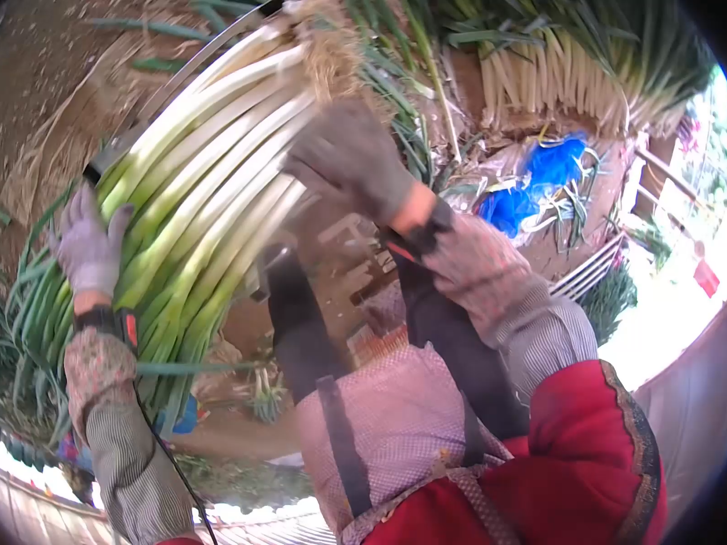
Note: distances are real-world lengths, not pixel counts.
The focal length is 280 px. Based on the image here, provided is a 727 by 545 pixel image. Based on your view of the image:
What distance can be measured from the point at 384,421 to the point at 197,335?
0.324 metres

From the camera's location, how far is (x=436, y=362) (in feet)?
1.301

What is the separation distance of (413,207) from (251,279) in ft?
0.854

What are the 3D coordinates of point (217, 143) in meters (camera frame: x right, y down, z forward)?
(-0.181, -0.162, 0.288)

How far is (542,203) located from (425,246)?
127.3cm

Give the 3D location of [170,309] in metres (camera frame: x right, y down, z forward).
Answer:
(-0.269, 0.055, 0.321)

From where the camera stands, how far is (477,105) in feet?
2.418

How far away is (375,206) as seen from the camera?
25.6cm

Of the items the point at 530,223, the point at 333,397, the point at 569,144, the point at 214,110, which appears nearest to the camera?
the point at 214,110

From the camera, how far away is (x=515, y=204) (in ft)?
3.422

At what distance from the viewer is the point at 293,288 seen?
22.58 inches

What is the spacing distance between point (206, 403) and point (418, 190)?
67.74 inches

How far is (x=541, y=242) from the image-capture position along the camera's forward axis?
1488mm

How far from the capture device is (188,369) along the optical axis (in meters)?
0.378

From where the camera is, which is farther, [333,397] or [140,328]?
[333,397]

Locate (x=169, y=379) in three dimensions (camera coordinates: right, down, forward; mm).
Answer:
(-338, 196, 379)

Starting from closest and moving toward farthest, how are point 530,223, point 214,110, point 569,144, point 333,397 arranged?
point 214,110, point 333,397, point 569,144, point 530,223

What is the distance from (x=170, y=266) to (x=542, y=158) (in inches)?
50.21

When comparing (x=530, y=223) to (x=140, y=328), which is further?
(x=530, y=223)

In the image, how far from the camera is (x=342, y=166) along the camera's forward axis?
222mm

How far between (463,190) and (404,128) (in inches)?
14.75

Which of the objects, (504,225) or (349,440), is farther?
(504,225)

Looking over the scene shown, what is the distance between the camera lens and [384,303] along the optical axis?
29.87 inches
